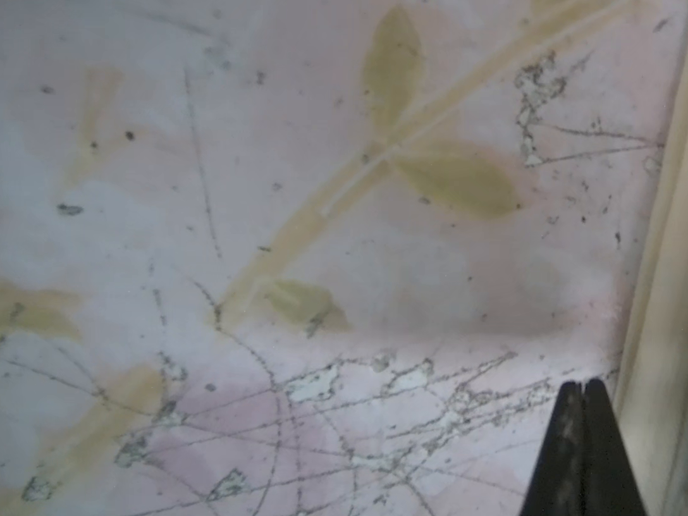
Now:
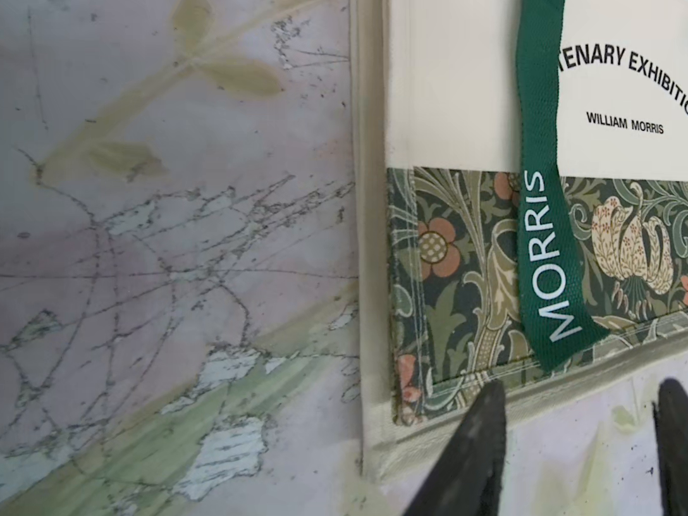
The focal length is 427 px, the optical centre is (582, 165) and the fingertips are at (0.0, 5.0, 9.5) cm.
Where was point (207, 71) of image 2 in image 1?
[409, 170]
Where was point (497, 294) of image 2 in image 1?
out of view
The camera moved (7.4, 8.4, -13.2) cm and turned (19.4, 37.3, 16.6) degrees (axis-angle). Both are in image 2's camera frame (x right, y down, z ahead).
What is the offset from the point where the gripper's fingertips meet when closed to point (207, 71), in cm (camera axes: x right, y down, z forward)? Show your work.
In image 1: (409, 170)
Lens distortion: small
Corrected for the turn = (409, 170) rotated by (-19.4, -37.3, -16.6) degrees = (-158, 576)
Parallax in y = 576 - 71 = 505 px
Pixels from centre = 576 - 165 = 411 px
Depth = (focal length * move down - pixels from centre * move ahead) / parallax = (427 * 8.4 - 411 * (-13.2)) / 505 = (3586.8 - (-5425.2)) / 505 = 9012 / 505 = 17.8 cm
Right of the camera ~ -15.6 cm
Down from the camera ~ -3.7 cm
Offset = (right, down, depth) - fingertips = (-15.6, -3.7, 17.8) - (0.0, 5.0, 9.5) = (-15.6, -8.7, 8.3) cm
If I closed now, would that point be between the fingertips? no
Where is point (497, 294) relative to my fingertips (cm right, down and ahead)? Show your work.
In image 1: out of view, so can't triangulate
Depth by eye ~ 20.9 cm
Right of the camera ~ -4.2 cm
Down from the camera ~ 5.9 cm
Offset = (right, down, depth) - fingertips = (-4.2, 5.9, 20.9) - (0.0, 5.0, 9.5) = (-4.2, 0.9, 11.4) cm
If I closed now, would that point be between the fingertips? no
